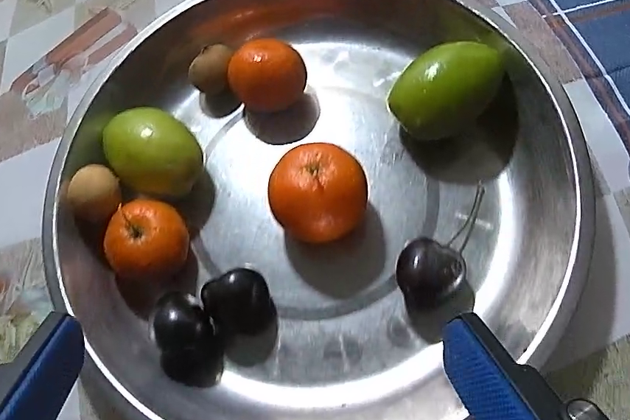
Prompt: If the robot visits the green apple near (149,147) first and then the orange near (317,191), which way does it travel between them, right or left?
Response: right

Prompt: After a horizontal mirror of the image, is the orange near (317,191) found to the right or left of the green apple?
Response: left

